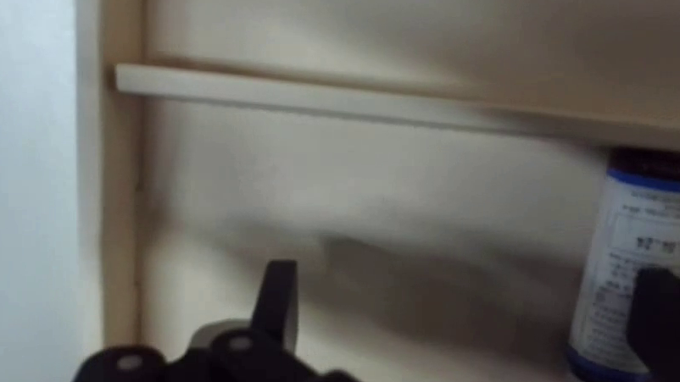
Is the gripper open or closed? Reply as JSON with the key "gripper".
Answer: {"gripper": "open"}
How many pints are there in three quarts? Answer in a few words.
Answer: Six pints
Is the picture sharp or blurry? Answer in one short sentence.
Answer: The picture is rather blurry.
What's the length of the vector from pixel (431, 1) to the blue-banded bottle at pixel (618, 274)? Roughly is fine.
Answer: 89 millimeters
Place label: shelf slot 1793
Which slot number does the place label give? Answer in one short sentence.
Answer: The place label gives slot number 1793.
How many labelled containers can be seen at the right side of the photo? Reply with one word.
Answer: One
Find the depth of the blue-banded bottle at pixel (618, 274). Roughly is fine.
Answer: 167 millimeters
